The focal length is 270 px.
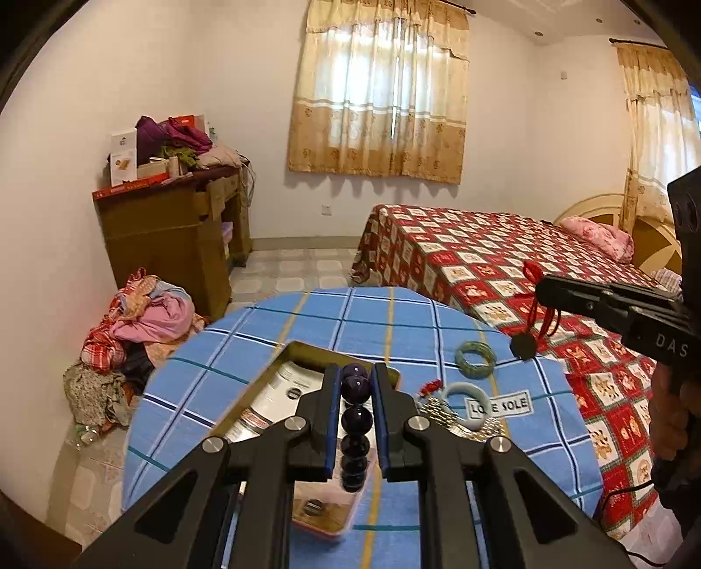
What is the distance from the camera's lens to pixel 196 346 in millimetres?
352

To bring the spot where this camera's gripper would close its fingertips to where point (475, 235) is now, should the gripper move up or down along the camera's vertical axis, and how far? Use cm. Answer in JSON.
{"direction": "up", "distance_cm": 31.6}

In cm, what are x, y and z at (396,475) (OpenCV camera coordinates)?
(1.2, 5.1, 6.7)

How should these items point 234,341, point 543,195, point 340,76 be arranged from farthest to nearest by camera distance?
point 543,195 → point 340,76 → point 234,341

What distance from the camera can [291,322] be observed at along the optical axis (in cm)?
42.6

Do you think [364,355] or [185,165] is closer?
[364,355]

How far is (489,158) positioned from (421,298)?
235.3 centimetres

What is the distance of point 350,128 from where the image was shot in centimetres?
179.8

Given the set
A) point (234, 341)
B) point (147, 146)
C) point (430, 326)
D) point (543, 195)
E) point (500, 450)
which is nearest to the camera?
point (500, 450)

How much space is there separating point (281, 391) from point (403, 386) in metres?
0.157

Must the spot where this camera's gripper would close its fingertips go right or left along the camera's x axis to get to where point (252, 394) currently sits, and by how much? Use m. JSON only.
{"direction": "left", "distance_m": 0.113}

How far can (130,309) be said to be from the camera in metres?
0.813

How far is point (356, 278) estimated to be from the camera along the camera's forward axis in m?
1.835

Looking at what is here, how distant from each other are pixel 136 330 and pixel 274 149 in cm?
167.9

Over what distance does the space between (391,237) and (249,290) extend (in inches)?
39.86

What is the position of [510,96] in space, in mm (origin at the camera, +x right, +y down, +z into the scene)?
(1519, -1998, 1707)

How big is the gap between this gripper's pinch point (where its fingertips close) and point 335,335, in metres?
0.281

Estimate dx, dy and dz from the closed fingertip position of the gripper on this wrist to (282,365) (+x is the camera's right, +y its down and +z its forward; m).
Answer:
(-0.093, 0.049, 0.207)

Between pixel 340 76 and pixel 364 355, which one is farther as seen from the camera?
pixel 340 76

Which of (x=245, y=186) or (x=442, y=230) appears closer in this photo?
(x=442, y=230)

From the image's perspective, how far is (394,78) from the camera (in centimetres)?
159.6

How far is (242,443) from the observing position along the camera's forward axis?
0.073 m

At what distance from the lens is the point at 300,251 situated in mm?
2291

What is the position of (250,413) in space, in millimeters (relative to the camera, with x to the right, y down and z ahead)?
(-116, 126, 271)

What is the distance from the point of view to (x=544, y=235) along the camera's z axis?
1.282 m

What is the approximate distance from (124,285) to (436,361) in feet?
4.794

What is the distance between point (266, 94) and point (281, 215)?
107.1 centimetres
